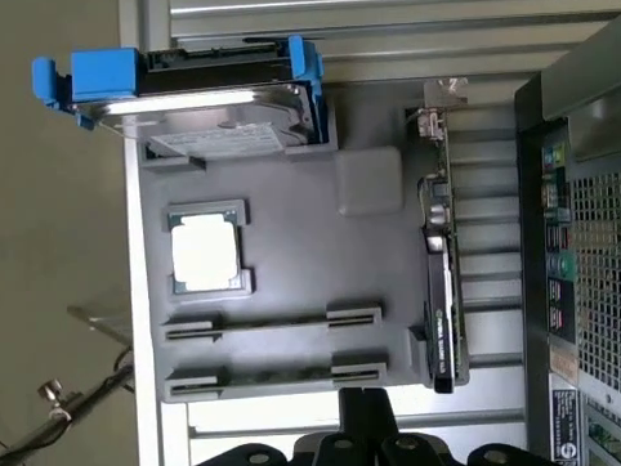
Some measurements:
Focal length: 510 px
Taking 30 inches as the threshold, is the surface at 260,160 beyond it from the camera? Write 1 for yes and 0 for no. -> 0
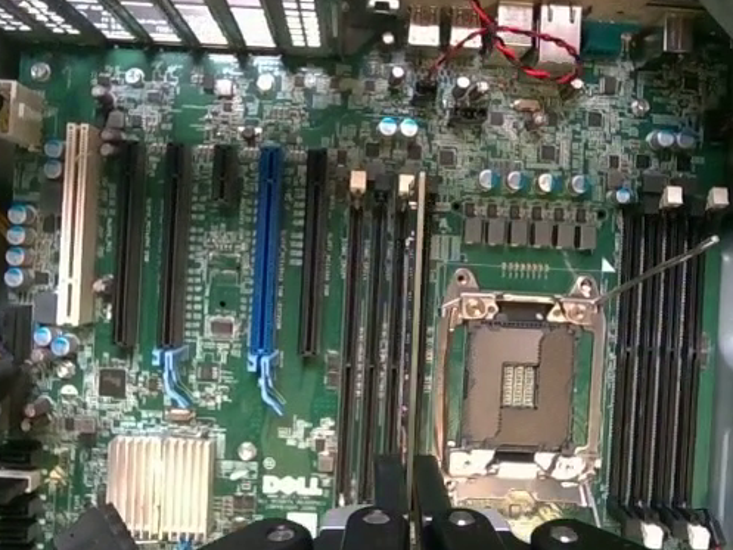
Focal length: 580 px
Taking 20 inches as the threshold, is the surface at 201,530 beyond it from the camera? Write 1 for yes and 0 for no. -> 0
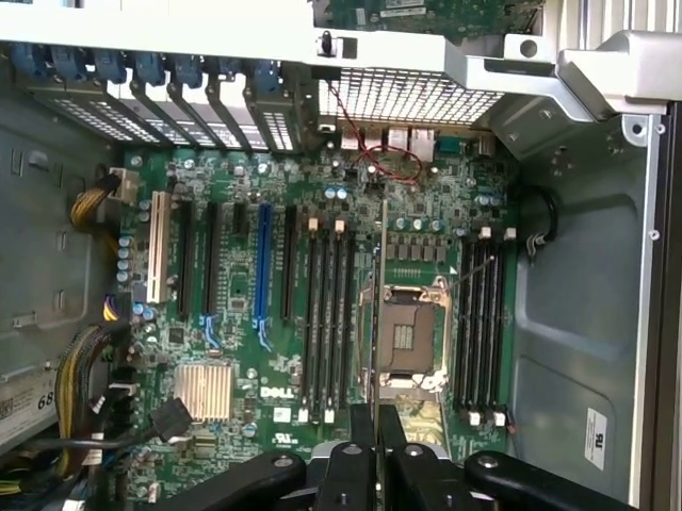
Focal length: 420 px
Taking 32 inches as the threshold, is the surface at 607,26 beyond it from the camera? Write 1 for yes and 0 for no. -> 0
